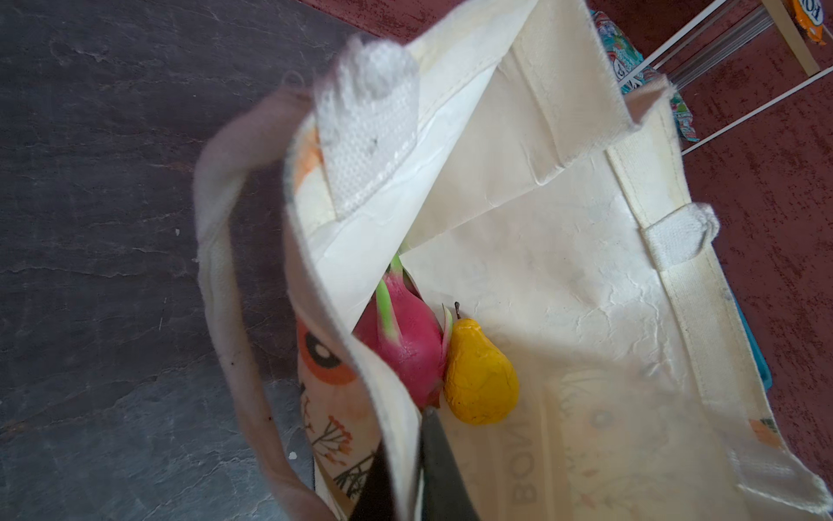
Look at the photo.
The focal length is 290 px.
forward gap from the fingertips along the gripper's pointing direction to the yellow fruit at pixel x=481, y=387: 4.3 in
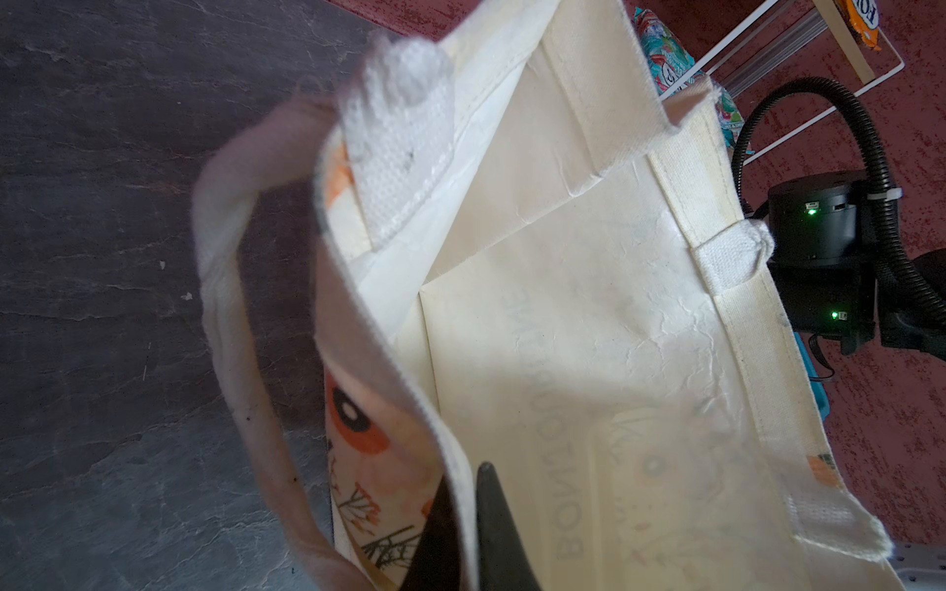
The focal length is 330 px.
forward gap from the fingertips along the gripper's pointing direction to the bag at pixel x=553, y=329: 6.5 in
